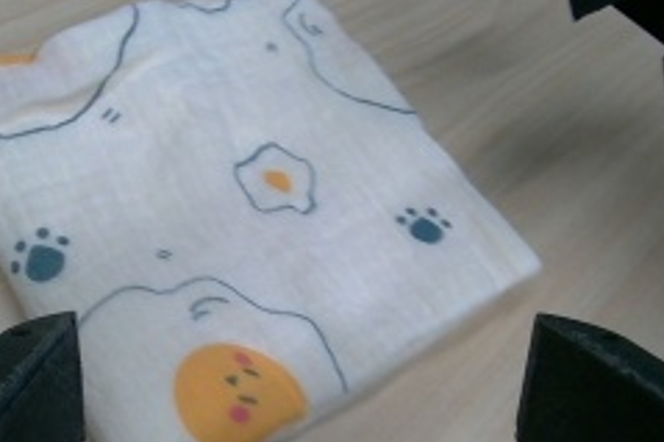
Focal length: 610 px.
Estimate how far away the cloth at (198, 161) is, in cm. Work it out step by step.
Actual size ~ 14.3 cm
Edge pixels: (108, 16), (346, 401)
Size in the image = sqrt((346 - 108)**2 + (401 - 16)**2) = 453 px
Depth = focal length * actual size / size in the image = 610 * 14.3 / 453 = 19.3 cm
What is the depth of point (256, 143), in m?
0.200
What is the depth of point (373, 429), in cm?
17.4
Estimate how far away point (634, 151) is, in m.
0.273
